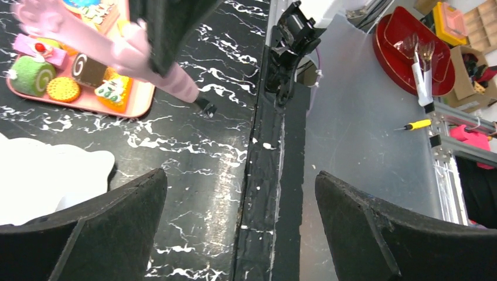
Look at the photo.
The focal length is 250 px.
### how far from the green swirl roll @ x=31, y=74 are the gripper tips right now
around 41.6 centimeters

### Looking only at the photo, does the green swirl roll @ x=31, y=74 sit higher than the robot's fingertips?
yes

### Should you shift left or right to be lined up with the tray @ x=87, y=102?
left

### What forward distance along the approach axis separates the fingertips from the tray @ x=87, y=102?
around 25.0 centimeters

